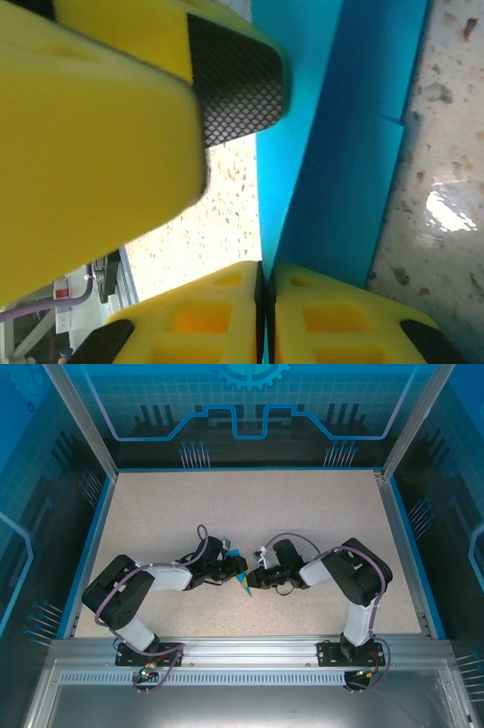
> Does the paper located at 335,96 lie left or right of the jaws?
right
